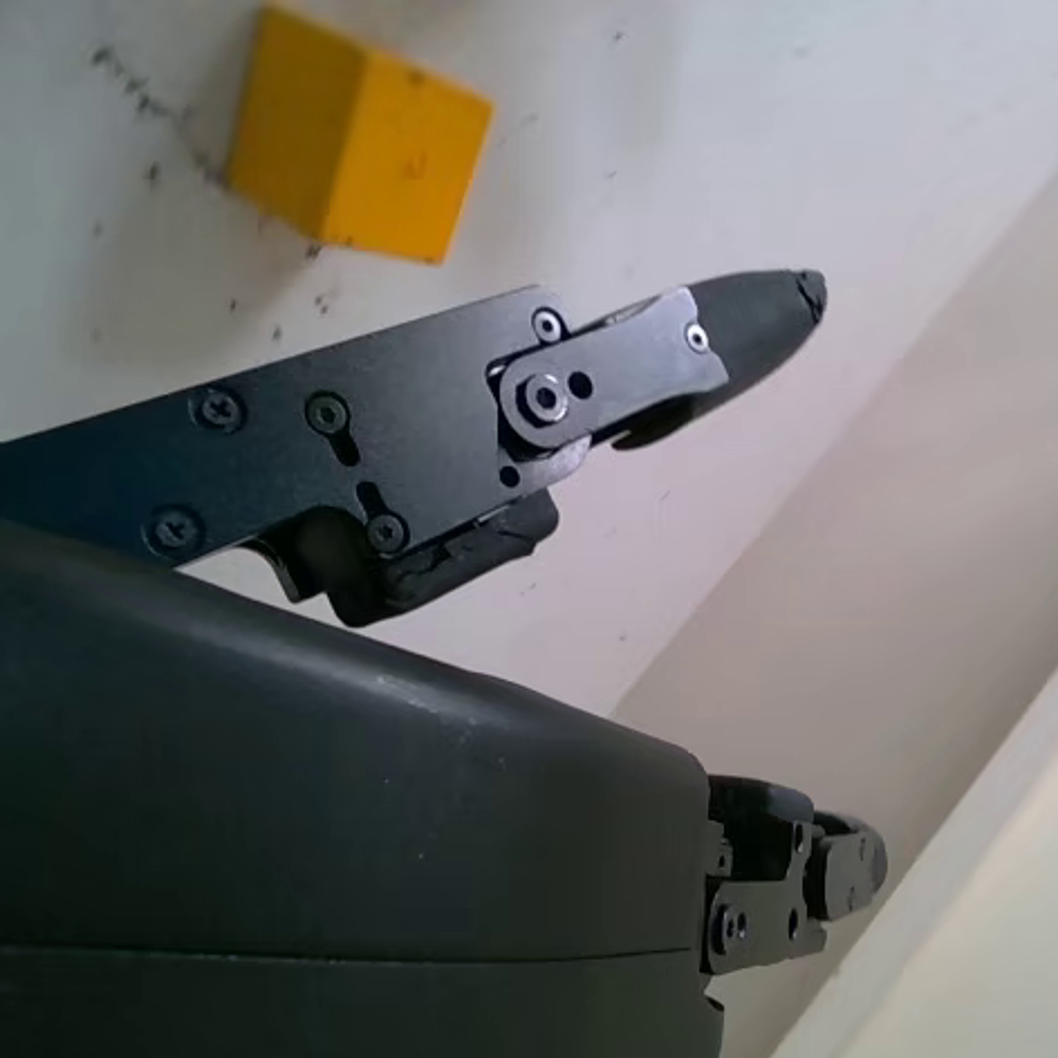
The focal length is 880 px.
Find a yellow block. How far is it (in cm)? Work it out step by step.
Location: (359, 135)
Endpoints: (239, 104), (470, 182)
Size in pixels = √((470 − 239)² + (182 − 104)²) = 244 px
Physical size ≈ 6.4 cm
Distance from the camera = focal length × physical size / size in pixels = 880 × 6.4 / 244 = 23.1 cm
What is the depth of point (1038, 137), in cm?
72.4
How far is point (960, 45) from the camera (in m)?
0.530
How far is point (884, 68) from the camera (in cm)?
47.7
